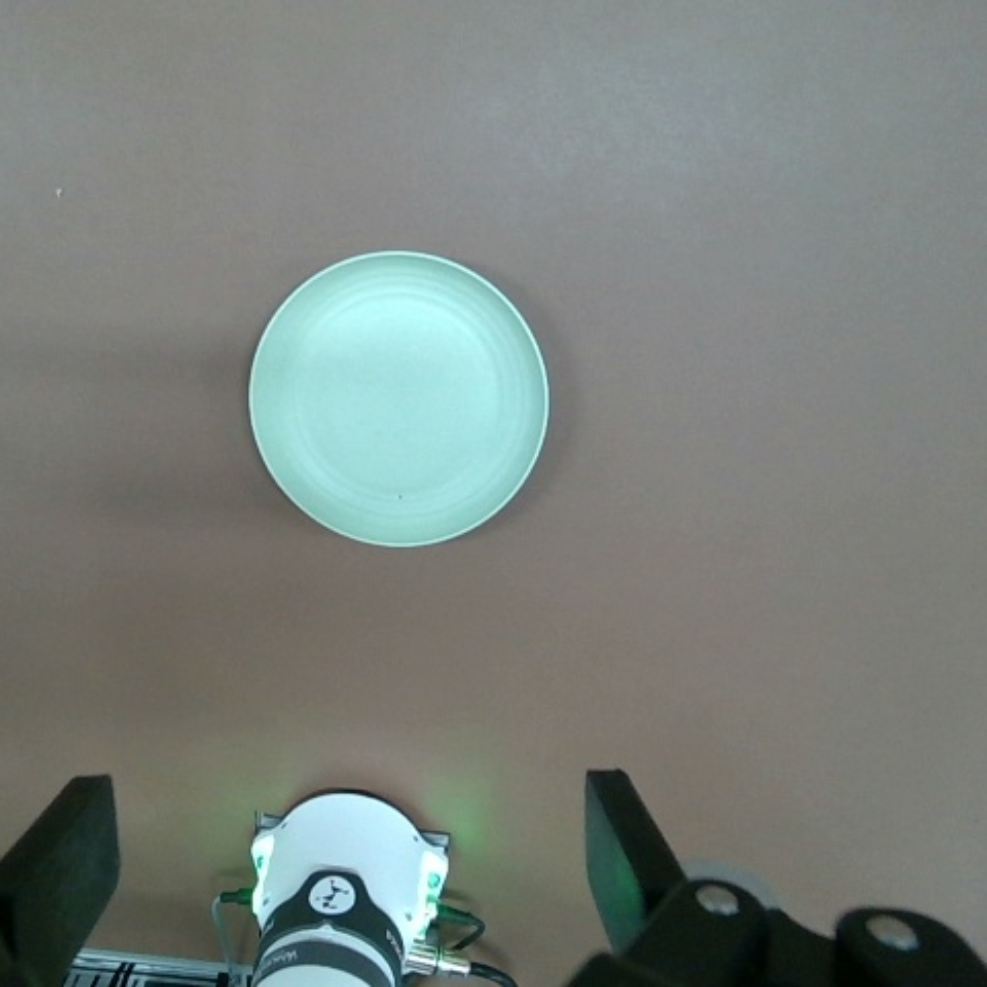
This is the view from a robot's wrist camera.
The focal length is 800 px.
Quick one: is the green plate under 40 centimeters wide?
Answer:
yes
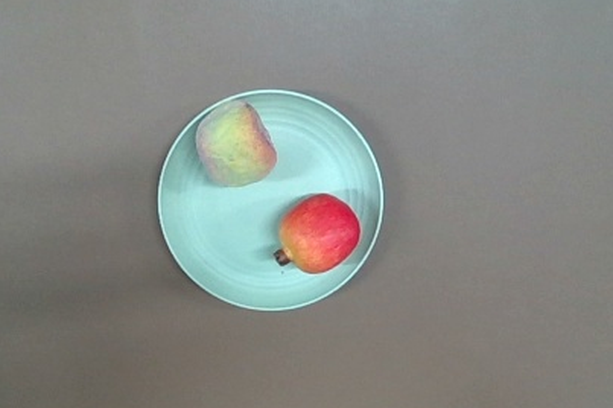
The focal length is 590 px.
Quick one: is the fruit @ (320, 229) under 3.4 centimeters wide?
Answer:
no
